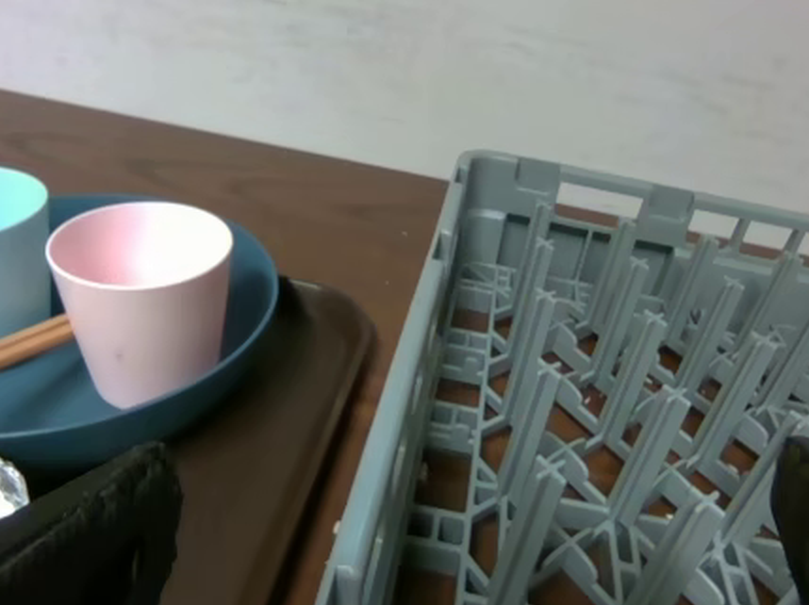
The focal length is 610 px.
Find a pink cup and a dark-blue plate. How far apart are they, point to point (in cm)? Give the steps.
Pink cup: pixel (138, 253), depth: about 30.3 cm
Dark-blue plate: pixel (34, 413), depth: about 28.3 cm
Difference in the image plane: about 8.5 cm
Depth difference = 30.3 - 28.3 = 2.0 cm
Total distance = sqrt(difference in the image plane^2 + depth difference^2) = sqrt(8.5^2 + 2.0^2) = 8.7 cm
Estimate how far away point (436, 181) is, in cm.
60.4
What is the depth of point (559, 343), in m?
0.387
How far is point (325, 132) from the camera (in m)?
0.600
